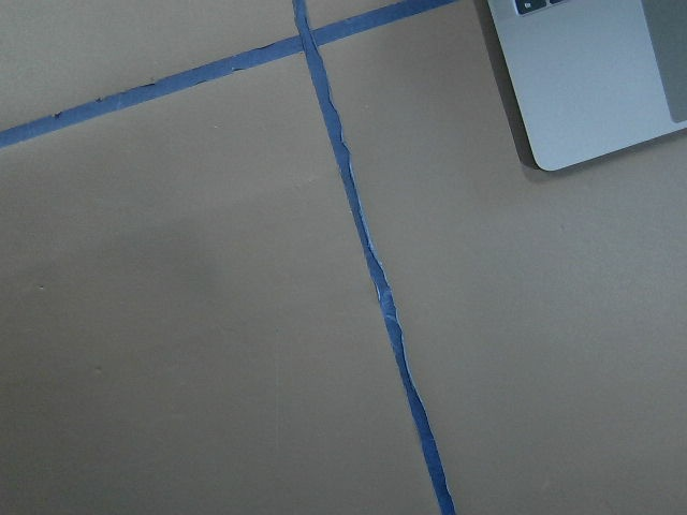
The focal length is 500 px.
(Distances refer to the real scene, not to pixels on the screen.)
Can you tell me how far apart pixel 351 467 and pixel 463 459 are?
0.074m

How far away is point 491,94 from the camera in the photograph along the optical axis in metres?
0.305

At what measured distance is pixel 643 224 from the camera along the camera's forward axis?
0.312 metres

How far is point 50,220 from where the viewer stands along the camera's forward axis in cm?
31.7

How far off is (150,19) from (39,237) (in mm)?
154

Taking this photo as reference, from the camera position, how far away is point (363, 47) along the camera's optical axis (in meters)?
0.303

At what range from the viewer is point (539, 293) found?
1.042 feet

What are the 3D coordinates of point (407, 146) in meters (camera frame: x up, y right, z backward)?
(0.071, 0.039, -0.309)

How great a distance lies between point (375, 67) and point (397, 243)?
109 millimetres

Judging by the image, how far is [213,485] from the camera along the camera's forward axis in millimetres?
335

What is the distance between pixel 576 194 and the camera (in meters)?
0.311

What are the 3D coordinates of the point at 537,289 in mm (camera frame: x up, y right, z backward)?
(-18, 123, -317)

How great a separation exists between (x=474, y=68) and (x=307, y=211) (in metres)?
0.135

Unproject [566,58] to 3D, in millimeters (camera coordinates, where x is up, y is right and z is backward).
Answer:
(120, 132, -297)

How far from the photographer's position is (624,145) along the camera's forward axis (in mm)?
302

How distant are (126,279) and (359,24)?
216mm

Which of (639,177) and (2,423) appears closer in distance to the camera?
(639,177)

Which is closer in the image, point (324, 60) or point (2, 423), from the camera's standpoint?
point (324, 60)

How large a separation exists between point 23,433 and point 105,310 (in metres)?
0.104

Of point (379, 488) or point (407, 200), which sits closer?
point (407, 200)

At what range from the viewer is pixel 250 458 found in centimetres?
33.3
